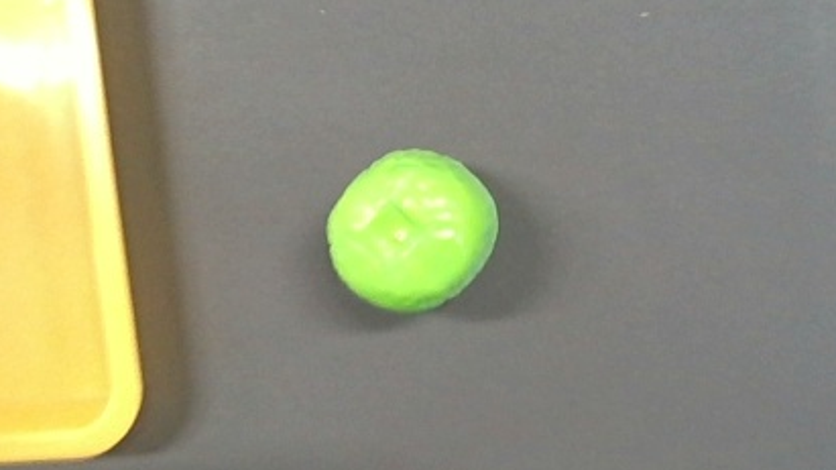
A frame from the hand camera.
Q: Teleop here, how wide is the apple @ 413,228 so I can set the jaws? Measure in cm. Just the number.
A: 7.2
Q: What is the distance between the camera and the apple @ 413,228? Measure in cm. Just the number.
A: 32.1
